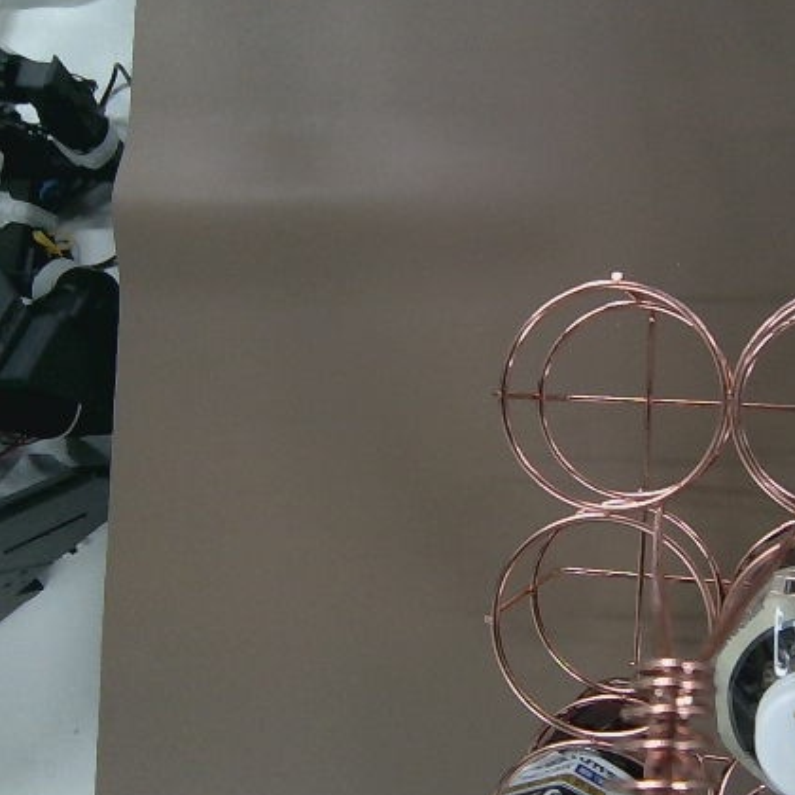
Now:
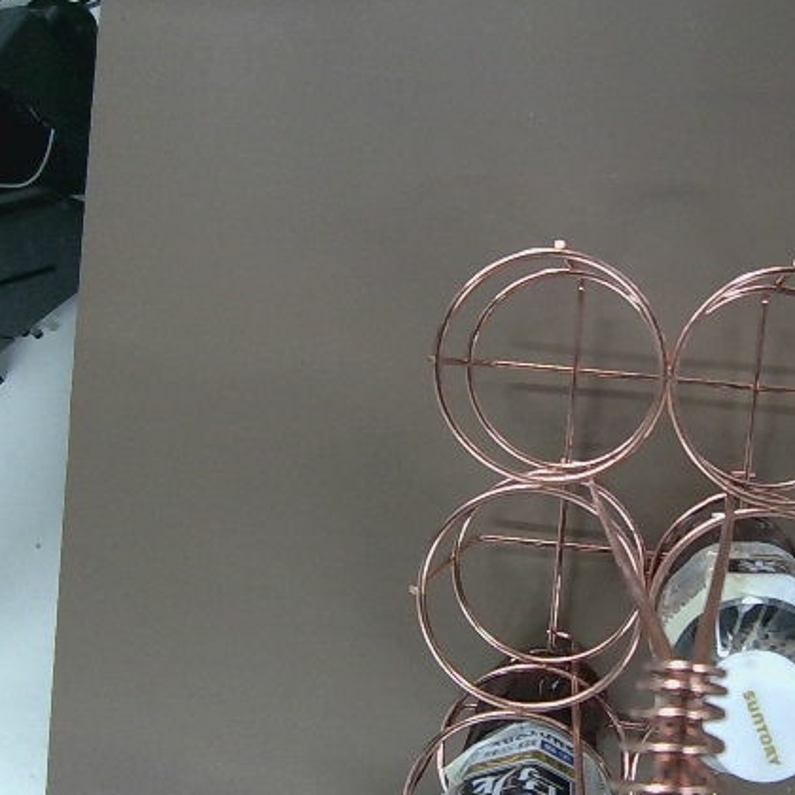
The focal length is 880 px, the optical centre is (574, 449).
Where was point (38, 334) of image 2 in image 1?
[74, 550]
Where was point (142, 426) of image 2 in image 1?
[161, 663]
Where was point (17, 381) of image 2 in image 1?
[56, 588]
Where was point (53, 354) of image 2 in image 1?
[87, 566]
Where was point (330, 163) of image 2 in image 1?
[313, 441]
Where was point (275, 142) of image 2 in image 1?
[266, 424]
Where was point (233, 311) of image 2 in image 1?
[235, 566]
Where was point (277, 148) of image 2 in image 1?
[268, 428]
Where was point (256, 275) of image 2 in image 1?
[253, 536]
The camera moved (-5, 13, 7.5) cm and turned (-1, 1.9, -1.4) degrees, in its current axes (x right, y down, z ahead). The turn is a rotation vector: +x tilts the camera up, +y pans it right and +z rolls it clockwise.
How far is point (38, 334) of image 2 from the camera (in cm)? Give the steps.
In image 1: (74, 550)
Lens distortion: small
With the camera's turn undone = (74, 550) rotated by (1, -1.9, 1.4) degrees = (33, 523)
Disparity in y = 523 - 334 = 189 px
Pixels from centre = 523 - 449 = 74 px
Depth = (focal length × move down - pixels from centre × move ahead) / disparity = (880 × 13 - 74 × 7.5) / 189 = (11440 - 555) / 189 = 10885 / 189 = 57.6 cm
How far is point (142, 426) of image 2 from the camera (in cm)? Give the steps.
In image 1: (161, 663)
Lens distortion: small
With the camera's turn undone = (161, 663) rotated by (1, -1.9, 1.4) degrees = (122, 640)
Disparity in y = 640 - 426 = 214 px
Pixels from centre = 640 - 449 = 191 px
Depth = (focal length × move down - pixels from centre × move ahead) / disparity = (880 × 13 - 191 × 7.5) / 214 = (11440 - 1432.5) / 214 = 10007.5 / 214 = 46.8 cm
